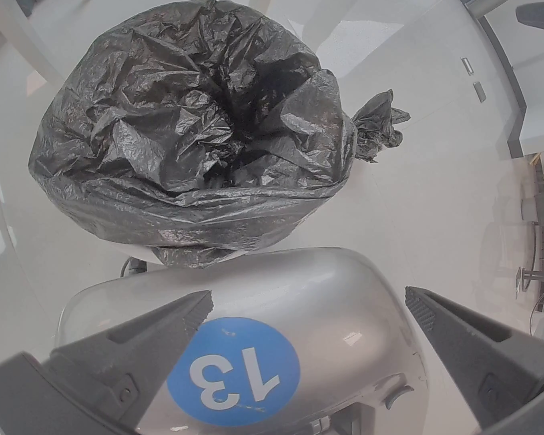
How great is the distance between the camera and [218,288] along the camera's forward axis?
15.7 cm

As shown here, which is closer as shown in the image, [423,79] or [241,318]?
[241,318]

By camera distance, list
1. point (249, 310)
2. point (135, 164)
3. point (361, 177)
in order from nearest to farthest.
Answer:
point (135, 164), point (249, 310), point (361, 177)

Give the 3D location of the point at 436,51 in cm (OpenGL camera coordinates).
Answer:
(70.2, 71.6, -54.6)

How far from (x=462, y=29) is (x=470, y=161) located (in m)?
1.14

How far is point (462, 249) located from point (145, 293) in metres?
0.90

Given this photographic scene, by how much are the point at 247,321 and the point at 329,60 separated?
0.56m

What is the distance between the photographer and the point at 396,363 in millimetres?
178

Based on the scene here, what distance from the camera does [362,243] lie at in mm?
442

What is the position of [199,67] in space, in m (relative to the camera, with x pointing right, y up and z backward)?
(-0.070, 0.132, -0.155)

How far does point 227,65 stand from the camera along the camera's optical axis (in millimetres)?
161

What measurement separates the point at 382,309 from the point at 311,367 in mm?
103

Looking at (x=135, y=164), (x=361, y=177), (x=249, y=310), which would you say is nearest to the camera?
(x=135, y=164)

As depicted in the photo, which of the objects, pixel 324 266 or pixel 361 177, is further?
pixel 361 177

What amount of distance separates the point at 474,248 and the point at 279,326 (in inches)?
36.35

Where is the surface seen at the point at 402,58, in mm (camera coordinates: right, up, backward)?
(428, 532, -484)

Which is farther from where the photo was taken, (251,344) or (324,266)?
(324,266)

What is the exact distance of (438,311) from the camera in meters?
0.06

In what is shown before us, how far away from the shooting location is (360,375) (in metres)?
0.16

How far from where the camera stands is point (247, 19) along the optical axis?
13.7cm

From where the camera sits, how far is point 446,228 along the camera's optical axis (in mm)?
537

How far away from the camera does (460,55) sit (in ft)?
2.00

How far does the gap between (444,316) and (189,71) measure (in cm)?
23.1
